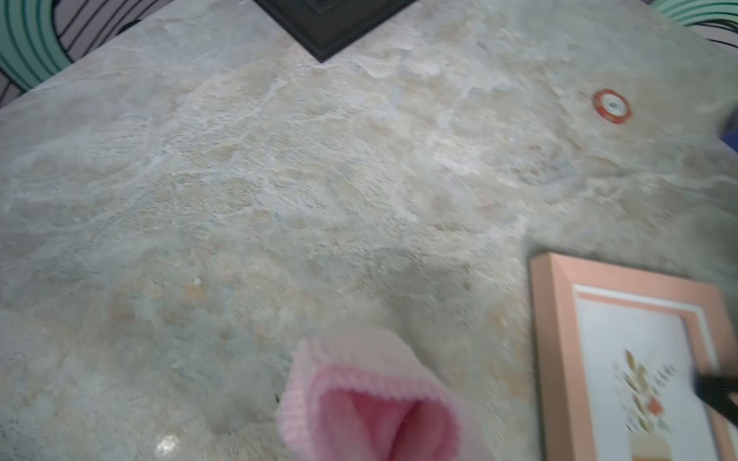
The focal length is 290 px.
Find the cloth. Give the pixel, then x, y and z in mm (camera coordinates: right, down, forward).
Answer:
[362,394], at (-2, 40, 75)

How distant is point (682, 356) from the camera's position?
20.4 centimetres

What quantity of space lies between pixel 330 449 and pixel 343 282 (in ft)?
0.44

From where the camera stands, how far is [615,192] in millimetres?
257

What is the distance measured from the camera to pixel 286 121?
0.24 m

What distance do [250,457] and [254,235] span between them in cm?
12.4

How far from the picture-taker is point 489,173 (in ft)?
0.81

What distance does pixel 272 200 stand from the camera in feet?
0.69

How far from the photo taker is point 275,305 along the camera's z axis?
18.8cm

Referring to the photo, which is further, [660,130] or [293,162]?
[660,130]

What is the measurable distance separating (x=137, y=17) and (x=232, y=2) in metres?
0.09

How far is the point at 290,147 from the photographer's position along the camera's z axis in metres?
0.23

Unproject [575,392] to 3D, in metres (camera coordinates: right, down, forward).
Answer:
(0.131, 0.096, 0.182)

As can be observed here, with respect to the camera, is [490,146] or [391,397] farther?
[490,146]

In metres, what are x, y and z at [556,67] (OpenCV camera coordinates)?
(0.200, -0.163, 0.302)

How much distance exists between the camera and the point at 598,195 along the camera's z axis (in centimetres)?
25.3

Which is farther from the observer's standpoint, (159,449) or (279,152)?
(279,152)

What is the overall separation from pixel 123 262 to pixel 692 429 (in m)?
0.39
